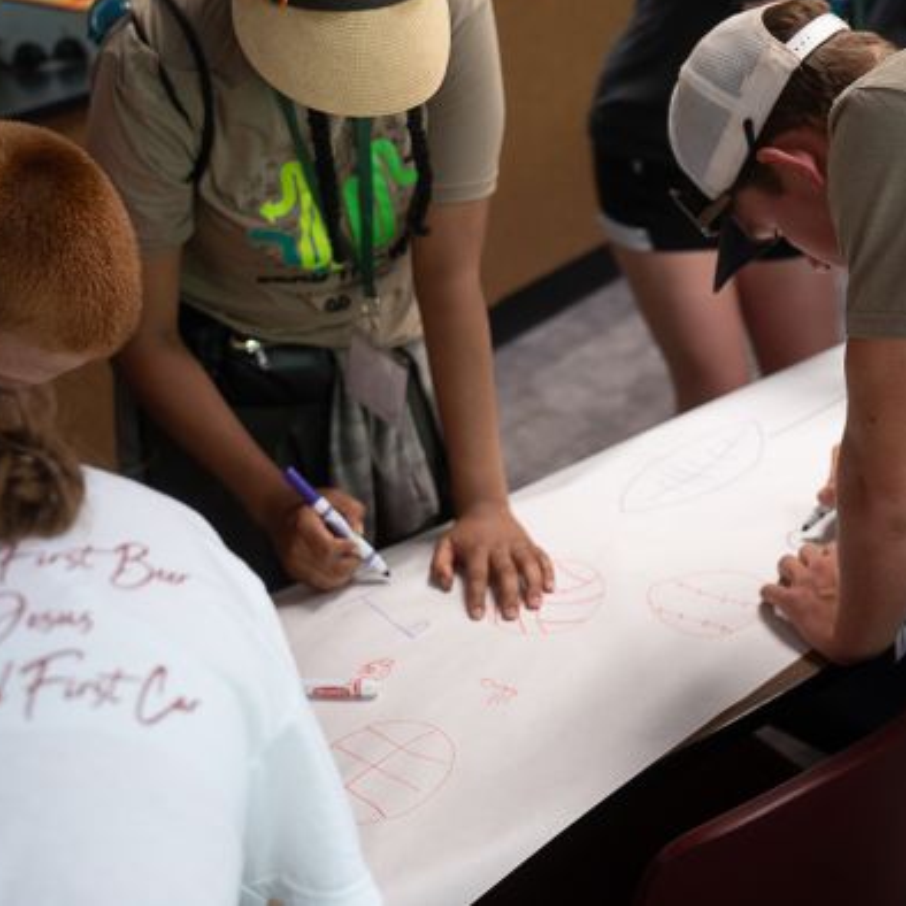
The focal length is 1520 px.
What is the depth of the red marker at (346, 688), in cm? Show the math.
Edge pixels: (305, 690), (377, 690)
Physical span across the line of sight ≈ 6.7 cm
Span in pixels = 377 − 305 = 72 px
Distance = focal length × physical span ÷ span in pixels = 1520 × 6.7 ÷ 72 = 141.4 cm
